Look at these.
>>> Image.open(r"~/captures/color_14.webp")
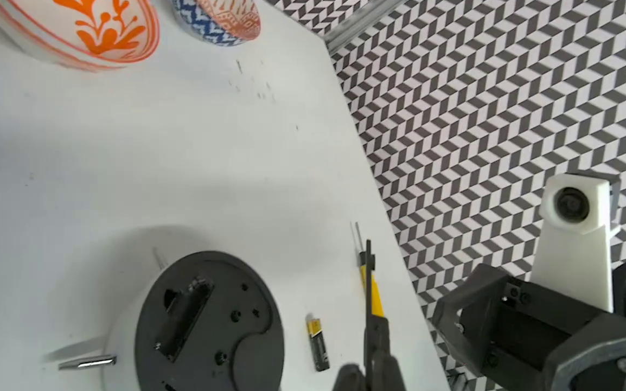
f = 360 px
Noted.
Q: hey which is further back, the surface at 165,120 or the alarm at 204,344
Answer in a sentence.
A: Between the surface at 165,120 and the alarm at 204,344, the one lying at greater depth is the surface at 165,120.
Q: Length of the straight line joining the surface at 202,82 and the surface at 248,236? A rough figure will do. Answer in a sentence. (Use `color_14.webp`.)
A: The real-world distance between the surface at 202,82 and the surface at 248,236 is approximately 18 cm.
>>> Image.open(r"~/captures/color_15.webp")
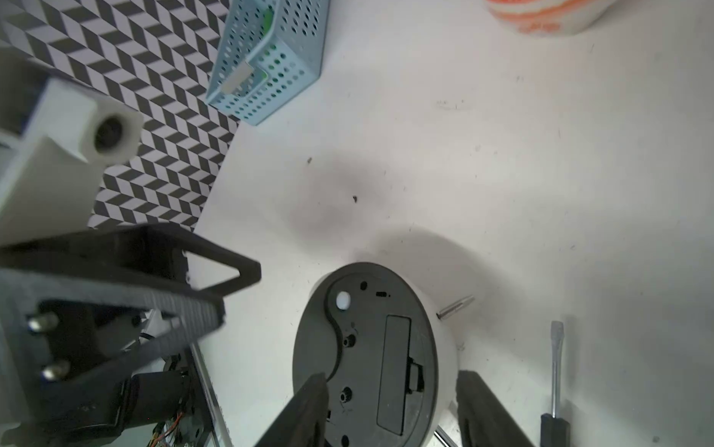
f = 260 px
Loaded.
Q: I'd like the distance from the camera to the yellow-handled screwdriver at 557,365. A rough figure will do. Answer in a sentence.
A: Judging by eye, the yellow-handled screwdriver at 557,365 is 13 cm from the camera.
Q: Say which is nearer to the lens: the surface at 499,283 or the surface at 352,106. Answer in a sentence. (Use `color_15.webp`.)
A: Depth-wise, of the surface at 499,283 and the surface at 352,106, the nearer is the surface at 499,283.
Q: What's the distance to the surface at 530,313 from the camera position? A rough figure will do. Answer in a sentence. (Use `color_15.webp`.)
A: The range from the camera to the surface at 530,313 is 14 cm.
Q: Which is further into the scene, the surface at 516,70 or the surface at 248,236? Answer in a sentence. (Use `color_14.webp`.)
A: Of the surface at 516,70 and the surface at 248,236, the more distant from the viewpoint is the surface at 516,70.
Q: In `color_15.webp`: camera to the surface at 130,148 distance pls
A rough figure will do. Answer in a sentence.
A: The distance from the camera to the surface at 130,148 is 17 cm.
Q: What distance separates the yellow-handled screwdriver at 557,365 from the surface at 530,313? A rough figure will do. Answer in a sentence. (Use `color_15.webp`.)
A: The distance separating the yellow-handled screwdriver at 557,365 and the surface at 530,313 is roughly 3 cm.
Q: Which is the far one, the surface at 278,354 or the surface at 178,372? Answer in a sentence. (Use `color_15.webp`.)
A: When the surface at 278,354 and the surface at 178,372 are compared by camera distance, the farther is the surface at 178,372.
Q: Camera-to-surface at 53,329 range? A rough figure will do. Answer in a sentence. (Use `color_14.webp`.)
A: The depth at the surface at 53,329 is 24 cm.
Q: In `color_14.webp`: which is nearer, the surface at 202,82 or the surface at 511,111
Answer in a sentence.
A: The surface at 202,82 and the surface at 511,111 differ in depth, and the closer of them is the surface at 202,82.
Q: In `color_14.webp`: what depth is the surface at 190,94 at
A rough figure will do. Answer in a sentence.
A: Measured from the camera, the surface at 190,94 is 41 cm away.
